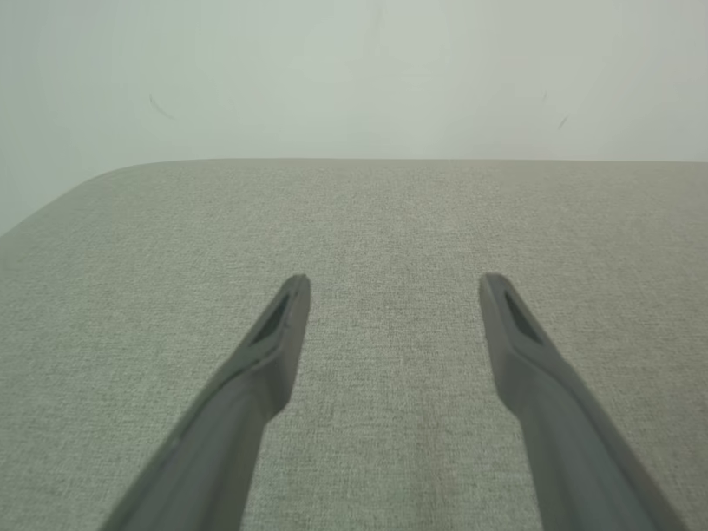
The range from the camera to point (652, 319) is 227 mm.
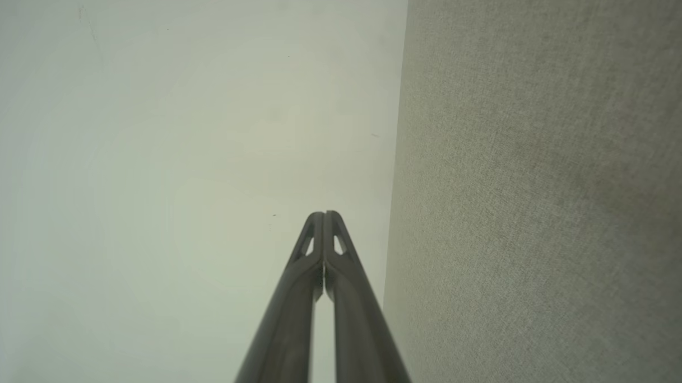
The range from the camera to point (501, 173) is 187 mm.
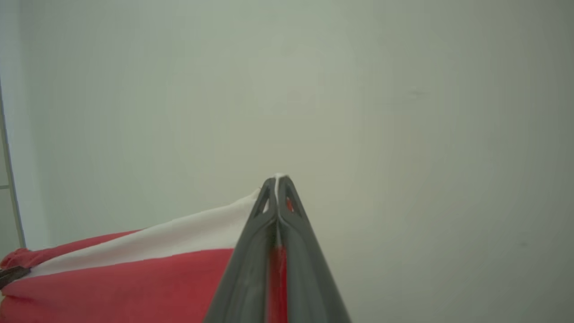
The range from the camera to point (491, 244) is 398 mm.
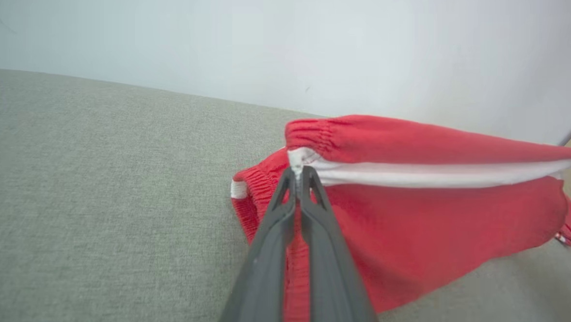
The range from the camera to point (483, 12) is 574 mm.
